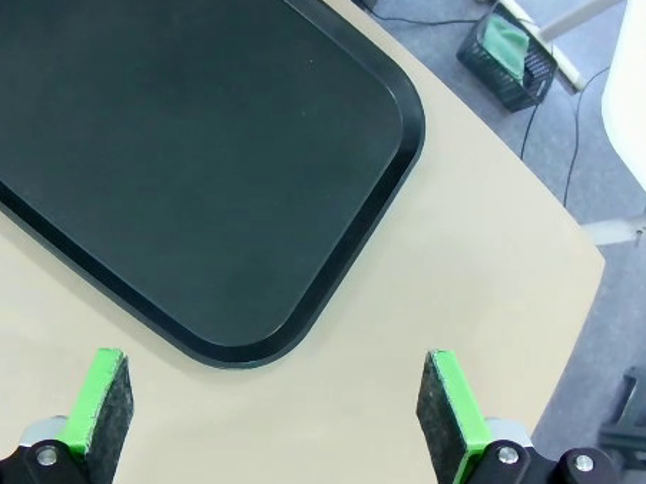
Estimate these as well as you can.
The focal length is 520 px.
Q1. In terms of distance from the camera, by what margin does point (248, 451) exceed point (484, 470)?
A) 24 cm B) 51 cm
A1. A

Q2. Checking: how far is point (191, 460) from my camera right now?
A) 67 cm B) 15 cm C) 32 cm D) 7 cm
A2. C

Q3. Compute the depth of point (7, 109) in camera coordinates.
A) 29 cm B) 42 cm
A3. A

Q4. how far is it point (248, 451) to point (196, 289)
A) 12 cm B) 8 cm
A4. A

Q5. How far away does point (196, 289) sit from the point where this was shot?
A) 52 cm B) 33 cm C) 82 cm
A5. B

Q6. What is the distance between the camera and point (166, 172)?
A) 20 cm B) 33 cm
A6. B

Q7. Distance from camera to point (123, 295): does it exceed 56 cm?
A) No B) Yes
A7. A

